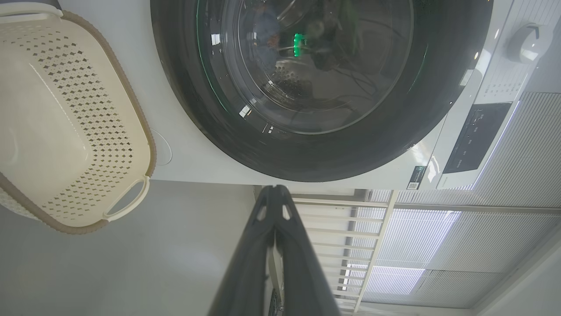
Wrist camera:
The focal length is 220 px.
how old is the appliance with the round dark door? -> Can't tell its age from the photo.
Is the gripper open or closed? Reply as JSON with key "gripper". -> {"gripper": "closed"}
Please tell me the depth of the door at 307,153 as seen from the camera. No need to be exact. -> 39 cm.
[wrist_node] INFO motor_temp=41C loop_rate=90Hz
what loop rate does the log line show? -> 90 Hz
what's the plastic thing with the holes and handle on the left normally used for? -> Carrying laundry
